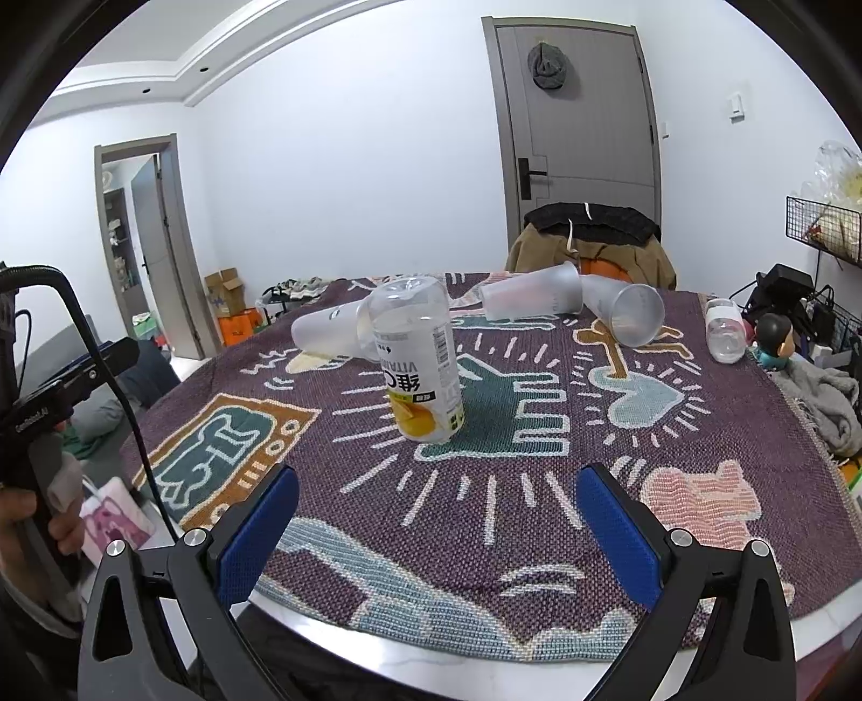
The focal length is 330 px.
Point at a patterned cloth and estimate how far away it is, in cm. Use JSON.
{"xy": [539, 432], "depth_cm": 28.0}
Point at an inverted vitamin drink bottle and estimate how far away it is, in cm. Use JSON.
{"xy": [423, 362], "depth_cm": 24.6}
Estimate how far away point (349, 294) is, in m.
0.684
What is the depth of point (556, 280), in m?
0.471
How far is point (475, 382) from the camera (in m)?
0.361
